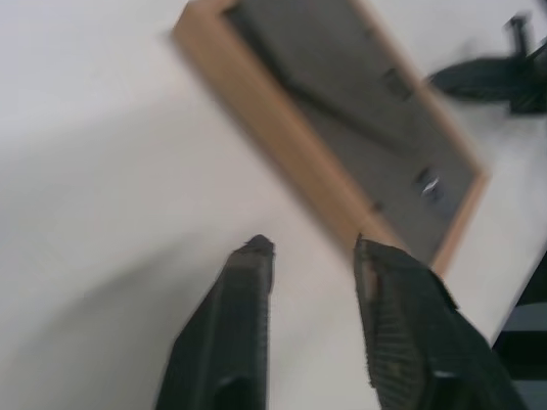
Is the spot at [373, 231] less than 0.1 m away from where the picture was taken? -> no
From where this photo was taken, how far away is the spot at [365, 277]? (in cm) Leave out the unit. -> 8.3
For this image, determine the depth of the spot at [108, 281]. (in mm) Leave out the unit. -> 129
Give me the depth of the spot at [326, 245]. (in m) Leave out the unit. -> 0.187
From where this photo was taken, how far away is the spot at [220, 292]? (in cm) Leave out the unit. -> 7.5
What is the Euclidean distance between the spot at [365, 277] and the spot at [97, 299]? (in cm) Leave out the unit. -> 8.7
